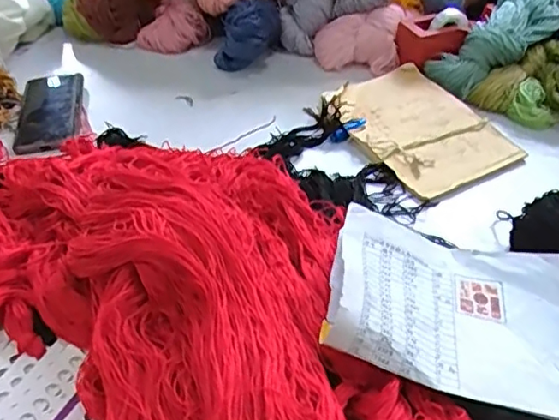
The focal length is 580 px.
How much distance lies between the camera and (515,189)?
60.9 cm

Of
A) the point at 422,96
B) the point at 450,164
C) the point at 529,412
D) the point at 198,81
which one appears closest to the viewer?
the point at 529,412

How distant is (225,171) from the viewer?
0.609 meters

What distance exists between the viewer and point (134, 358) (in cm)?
39.9

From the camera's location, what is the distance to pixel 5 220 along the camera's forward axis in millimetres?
544

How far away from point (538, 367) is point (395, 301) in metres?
0.114

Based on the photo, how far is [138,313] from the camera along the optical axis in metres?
0.418

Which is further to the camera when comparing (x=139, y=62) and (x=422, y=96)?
(x=139, y=62)

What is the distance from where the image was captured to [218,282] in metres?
0.438

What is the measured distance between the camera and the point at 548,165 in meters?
0.634

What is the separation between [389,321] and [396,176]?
23.8cm

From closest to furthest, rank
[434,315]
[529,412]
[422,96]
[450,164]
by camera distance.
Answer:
[529,412] → [434,315] → [450,164] → [422,96]

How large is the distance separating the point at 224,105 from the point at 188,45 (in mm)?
171

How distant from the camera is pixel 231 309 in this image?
0.423 meters

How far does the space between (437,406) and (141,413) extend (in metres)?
0.199

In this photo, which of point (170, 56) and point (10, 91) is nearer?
point (10, 91)

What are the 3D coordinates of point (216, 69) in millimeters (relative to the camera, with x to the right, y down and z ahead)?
(-90, -199, 818)

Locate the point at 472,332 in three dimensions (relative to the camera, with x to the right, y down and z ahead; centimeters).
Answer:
(14.9, 9.4, 44.3)

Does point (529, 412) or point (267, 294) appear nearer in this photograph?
point (529, 412)

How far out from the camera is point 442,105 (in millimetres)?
703

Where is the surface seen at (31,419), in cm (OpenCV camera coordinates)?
(-18.2, 15.3, 42.1)

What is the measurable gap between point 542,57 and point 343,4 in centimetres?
27.3

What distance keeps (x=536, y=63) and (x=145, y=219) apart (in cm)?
53.3
